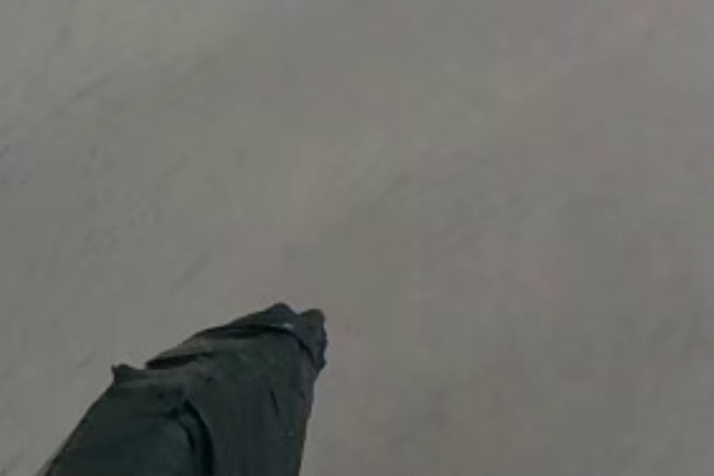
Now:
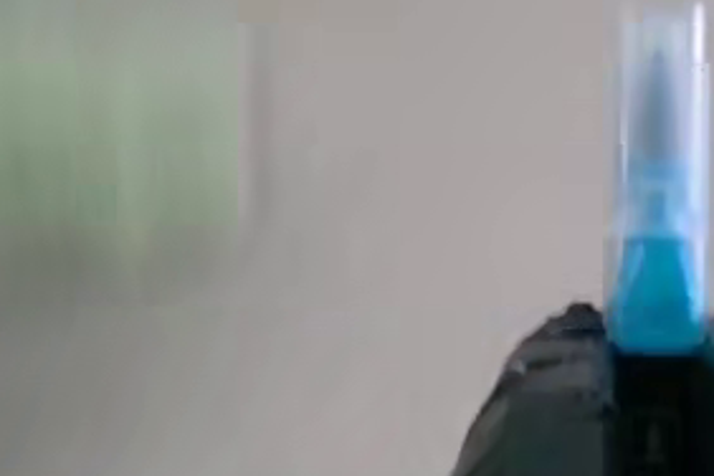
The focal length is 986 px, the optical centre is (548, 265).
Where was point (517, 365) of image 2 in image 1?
on the gripper
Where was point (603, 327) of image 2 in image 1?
on the gripper
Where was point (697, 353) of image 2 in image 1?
on the gripper
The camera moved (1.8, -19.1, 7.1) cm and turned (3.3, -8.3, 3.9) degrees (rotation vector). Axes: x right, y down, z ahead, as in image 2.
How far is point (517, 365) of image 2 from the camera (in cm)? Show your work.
Same point in image 1: it moves with the camera, so can't triangulate
Estimated depth ≈ 8.5 cm
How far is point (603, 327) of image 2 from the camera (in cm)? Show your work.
Same point in image 1: it moves with the camera, so can't triangulate
Estimated depth ≈ 9.3 cm
